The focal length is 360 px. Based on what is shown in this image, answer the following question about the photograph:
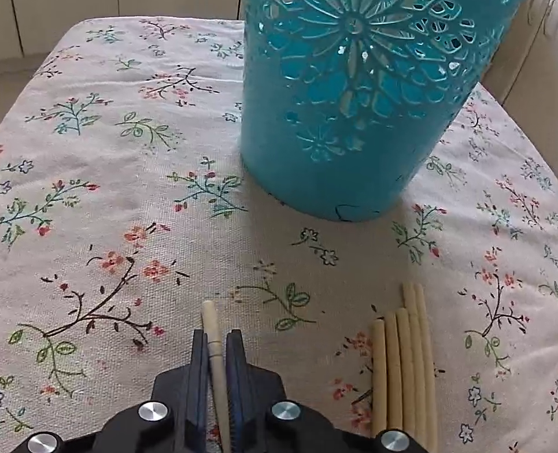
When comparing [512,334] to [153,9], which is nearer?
[512,334]

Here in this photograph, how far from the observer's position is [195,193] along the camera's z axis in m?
0.170

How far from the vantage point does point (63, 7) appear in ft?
2.652

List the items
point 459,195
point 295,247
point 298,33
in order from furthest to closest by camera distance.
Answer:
point 459,195 → point 295,247 → point 298,33

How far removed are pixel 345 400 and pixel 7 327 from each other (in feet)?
0.442

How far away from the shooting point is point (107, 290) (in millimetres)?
128

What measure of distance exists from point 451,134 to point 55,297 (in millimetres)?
305

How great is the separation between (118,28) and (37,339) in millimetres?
300

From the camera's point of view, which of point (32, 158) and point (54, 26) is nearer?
point (32, 158)

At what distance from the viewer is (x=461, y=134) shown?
0.922 ft

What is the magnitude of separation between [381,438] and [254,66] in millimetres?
143

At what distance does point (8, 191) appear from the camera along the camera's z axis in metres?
0.144

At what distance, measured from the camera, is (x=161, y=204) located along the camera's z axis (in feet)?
0.527

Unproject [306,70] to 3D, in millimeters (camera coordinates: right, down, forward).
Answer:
(12, -58, 123)

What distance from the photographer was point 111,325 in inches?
4.68

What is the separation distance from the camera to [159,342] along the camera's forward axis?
0.391 feet

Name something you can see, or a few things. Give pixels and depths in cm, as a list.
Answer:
- basket (362,67): 11.2 cm

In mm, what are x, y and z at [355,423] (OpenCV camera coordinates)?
(32, 72, 117)
